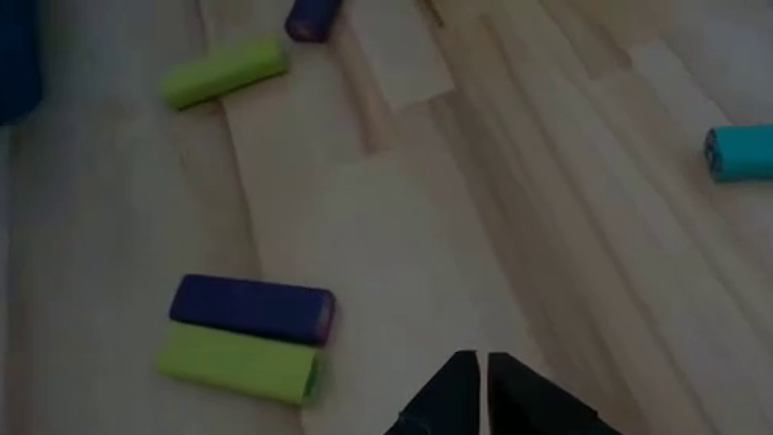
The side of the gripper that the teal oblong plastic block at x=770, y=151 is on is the right.
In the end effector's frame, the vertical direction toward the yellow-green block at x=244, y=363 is down.
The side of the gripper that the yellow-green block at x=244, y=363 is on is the left.
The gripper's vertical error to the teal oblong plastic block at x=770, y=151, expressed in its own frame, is 1.3 in up.
